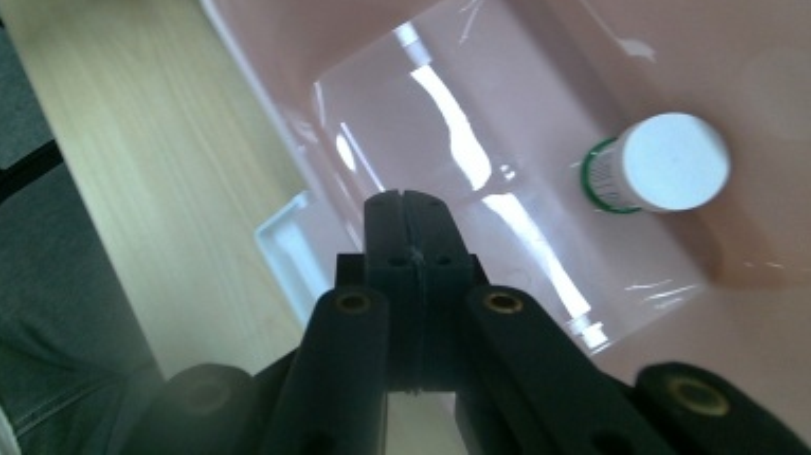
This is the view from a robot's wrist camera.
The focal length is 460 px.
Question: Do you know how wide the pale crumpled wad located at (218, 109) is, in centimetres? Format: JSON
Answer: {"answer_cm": null}

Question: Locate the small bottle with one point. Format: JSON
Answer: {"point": [668, 159]}

